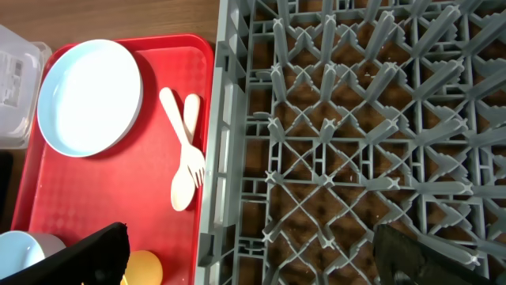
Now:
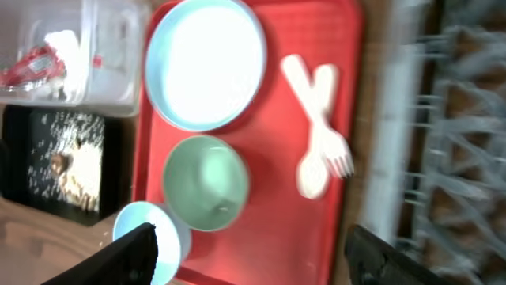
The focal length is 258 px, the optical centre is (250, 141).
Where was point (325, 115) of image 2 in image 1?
[190, 136]
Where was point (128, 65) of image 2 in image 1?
[20, 100]
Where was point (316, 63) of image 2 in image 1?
[186, 94]
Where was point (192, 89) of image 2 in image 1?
[83, 120]
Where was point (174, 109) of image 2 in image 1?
[64, 139]
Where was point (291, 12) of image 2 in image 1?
[168, 55]
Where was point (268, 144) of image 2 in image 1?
[147, 165]
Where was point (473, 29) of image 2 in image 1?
[289, 66]
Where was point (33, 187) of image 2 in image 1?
out of view
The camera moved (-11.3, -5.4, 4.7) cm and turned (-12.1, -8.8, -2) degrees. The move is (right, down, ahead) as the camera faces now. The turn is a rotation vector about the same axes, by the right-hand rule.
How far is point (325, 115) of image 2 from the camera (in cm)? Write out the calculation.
Same point in image 1: (190, 136)
Lens distortion: small
Corrected for the turn = (190, 136) rotated by (12.1, 8.8, 2) degrees = (231, 80)
Disparity in x = 231 - 325 = -94 px
Pixels from centre = 231 - 250 = -19 px
Depth = (focal length · move right - pixels from centre · move ahead) / disparity = (258 · (-11.3) - (-19) · 4.7) / (-94) = (-2915.4 - (-89.3)) / (-94) = -2826.1 / (-94) = 30.1 cm
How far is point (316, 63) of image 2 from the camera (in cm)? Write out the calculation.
Same point in image 1: (186, 94)
Lens distortion: small
Corrected for the turn = (186, 94) rotated by (12.1, 8.8, 2) degrees = (227, 35)
Disparity in x = 227 - 316 = -89 px
Pixels from centre = 227 - 250 = -23 px
Depth = (focal length · move right - pixels from centre · move ahead) / disparity = (258 · (-11.3) - (-23) · 4.7) / (-89) = (-2915.4 - (-108.1)) / (-89) = -2807.3 / (-89) = 31.5 cm
